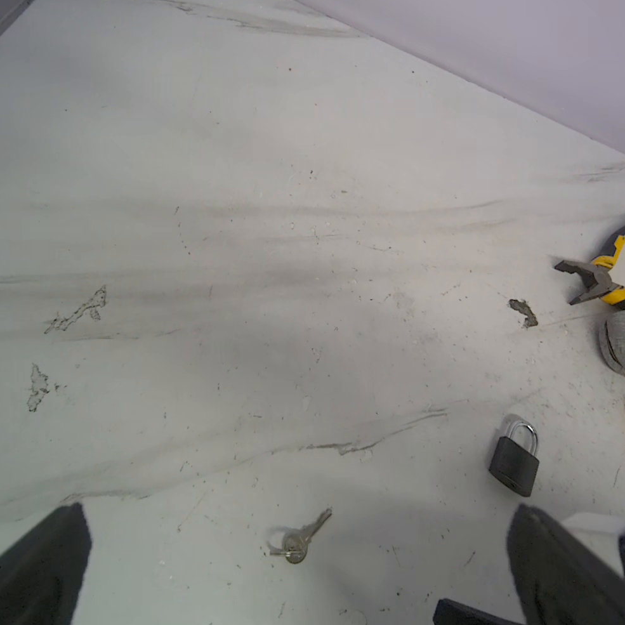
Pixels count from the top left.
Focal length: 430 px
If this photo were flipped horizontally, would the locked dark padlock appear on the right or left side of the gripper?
Left
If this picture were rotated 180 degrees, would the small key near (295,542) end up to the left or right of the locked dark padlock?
Right
